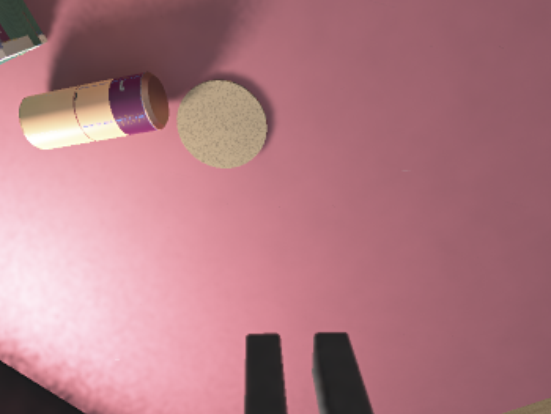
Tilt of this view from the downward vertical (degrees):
31
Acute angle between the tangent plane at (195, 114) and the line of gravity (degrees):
90
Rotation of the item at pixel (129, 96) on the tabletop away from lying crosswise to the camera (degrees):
11
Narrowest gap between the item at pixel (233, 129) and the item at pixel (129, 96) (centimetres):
0.9
